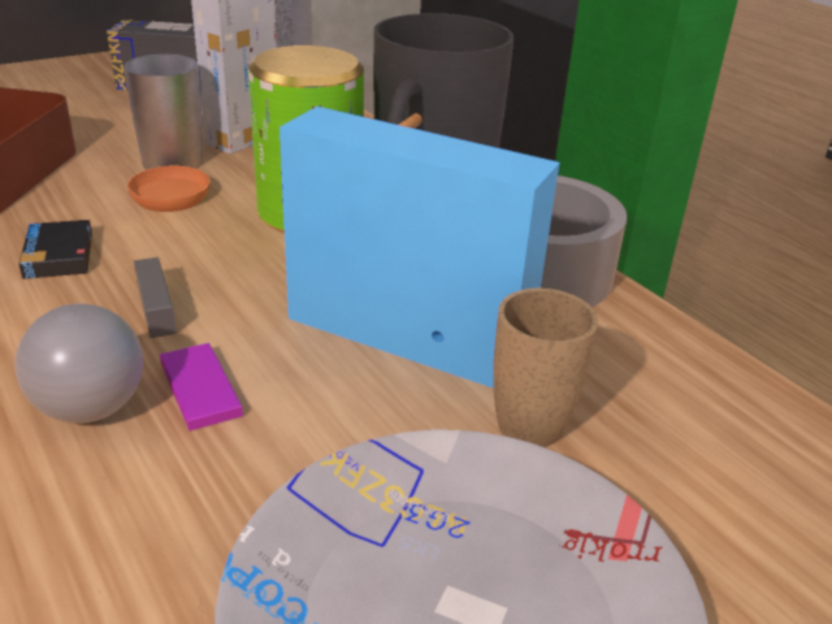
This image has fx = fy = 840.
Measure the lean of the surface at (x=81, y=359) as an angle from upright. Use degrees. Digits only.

39

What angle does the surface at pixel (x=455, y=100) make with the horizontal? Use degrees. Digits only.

89

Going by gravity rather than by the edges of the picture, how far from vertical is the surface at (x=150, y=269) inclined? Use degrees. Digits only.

90

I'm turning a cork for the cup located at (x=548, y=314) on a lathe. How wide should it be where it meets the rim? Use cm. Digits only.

4.1

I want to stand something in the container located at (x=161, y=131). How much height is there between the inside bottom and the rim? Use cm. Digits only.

7.4

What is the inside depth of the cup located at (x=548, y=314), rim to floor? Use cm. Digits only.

6.5

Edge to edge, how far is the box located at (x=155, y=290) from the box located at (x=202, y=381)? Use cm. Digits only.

2.4

